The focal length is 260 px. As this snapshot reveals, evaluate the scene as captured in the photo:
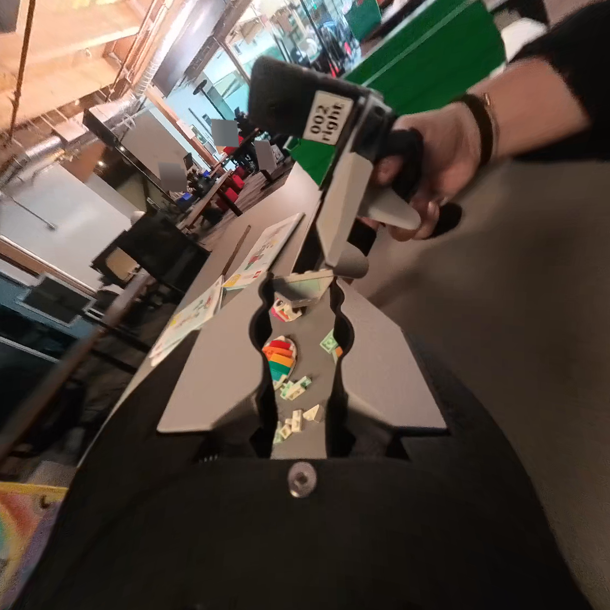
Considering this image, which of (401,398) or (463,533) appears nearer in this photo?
(463,533)

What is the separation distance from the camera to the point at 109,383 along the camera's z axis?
3338 mm

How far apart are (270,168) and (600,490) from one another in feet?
15.54

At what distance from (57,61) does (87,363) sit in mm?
5202

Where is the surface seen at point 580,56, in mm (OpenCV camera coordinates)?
(176, -159, 164)

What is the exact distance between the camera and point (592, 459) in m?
0.11

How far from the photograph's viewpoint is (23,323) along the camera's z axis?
15.135 feet

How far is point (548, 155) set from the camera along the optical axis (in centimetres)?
21.0

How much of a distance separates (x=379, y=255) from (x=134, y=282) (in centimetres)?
275.2

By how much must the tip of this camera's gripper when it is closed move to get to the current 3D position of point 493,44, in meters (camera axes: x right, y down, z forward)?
(0.211, -0.277, 0.135)

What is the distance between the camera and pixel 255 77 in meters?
0.18

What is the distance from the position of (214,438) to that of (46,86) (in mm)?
7007

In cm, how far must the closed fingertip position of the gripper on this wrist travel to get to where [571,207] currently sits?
19.4

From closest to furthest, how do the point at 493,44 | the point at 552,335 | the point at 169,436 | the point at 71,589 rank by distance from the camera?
the point at 71,589, the point at 169,436, the point at 552,335, the point at 493,44

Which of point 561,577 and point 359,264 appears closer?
point 561,577

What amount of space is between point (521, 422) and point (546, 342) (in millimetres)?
47

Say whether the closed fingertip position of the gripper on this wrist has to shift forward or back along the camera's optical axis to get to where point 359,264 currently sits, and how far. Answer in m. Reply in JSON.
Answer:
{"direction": "forward", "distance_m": 0.058}

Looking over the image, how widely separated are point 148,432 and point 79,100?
7713 mm

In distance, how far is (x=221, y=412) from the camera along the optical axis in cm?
6.6

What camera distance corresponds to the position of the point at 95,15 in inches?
156.85

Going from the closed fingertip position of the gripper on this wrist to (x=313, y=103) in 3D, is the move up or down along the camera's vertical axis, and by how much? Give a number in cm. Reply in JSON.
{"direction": "up", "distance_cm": 14.2}

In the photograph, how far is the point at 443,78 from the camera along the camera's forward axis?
1.045 ft

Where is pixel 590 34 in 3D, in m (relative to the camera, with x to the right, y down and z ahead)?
(0.178, -0.169, 0.160)

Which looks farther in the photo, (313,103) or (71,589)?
(313,103)

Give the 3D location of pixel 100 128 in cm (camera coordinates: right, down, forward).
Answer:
(-201.9, -174.5, 253.1)

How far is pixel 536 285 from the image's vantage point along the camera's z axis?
162 millimetres

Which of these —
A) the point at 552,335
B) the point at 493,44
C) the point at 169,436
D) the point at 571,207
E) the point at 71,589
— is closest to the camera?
the point at 71,589
